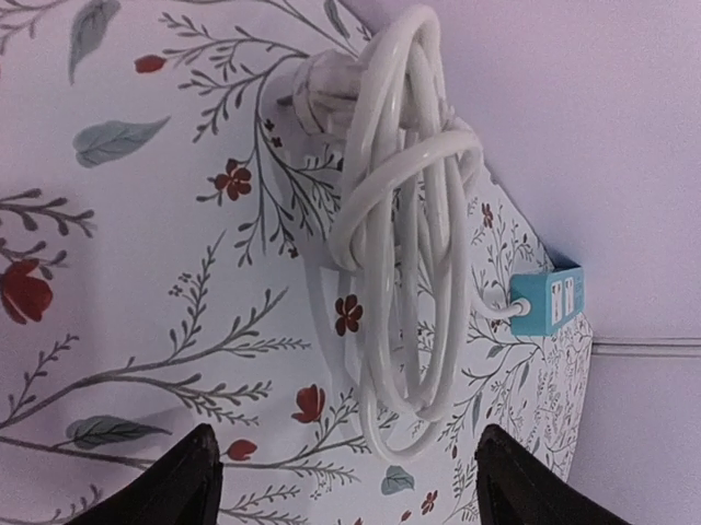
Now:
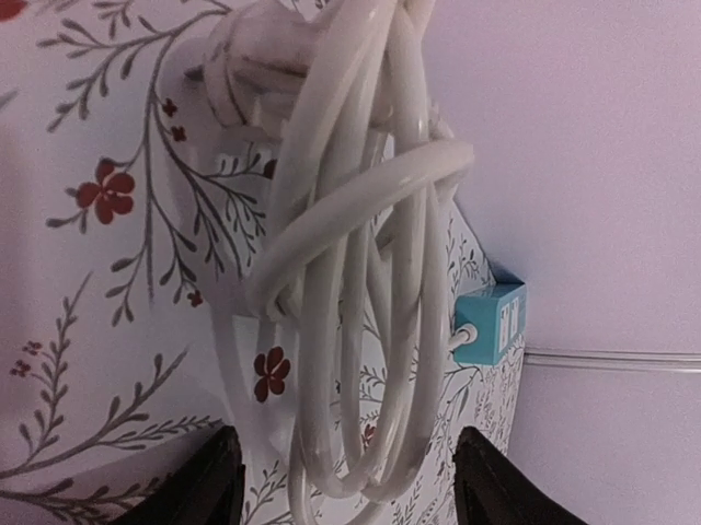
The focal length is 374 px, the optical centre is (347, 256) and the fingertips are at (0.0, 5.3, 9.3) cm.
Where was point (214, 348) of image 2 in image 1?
[306, 289]
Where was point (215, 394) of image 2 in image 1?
[306, 323]
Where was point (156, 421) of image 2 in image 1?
[264, 338]
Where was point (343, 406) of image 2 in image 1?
[406, 350]
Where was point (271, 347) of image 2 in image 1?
[347, 294]
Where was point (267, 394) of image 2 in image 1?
[345, 330]
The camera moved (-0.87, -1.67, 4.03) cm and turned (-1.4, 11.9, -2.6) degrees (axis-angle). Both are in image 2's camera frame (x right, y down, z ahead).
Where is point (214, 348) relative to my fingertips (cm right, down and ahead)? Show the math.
Match in image 1: (306, 289)
Lens distortion: too large to triangulate
Depth by eye ≈ 9.2 cm
Right of the camera ≈ -3.5 cm
Down from the camera ≈ 2.4 cm
From the fingertips = (right, down, depth) - fingertips = (-3.5, 2.4, 9.2) - (0.0, 5.3, 9.3) = (-3.5, -2.9, -0.1) cm
Is that point where the fingertips would close? no
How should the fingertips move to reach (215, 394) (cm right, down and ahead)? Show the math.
Match in image 1: (306, 323)
Lens distortion: too large to triangulate
Depth by eye ≈ 9.2 cm
Right of the camera ≈ -3.6 cm
Down from the camera ≈ 3.7 cm
From the fingertips = (right, down, depth) - fingertips = (-3.6, 3.7, 9.2) - (0.0, 5.3, 9.3) = (-3.6, -1.6, -0.1) cm
Is that point where the fingertips would close? maybe
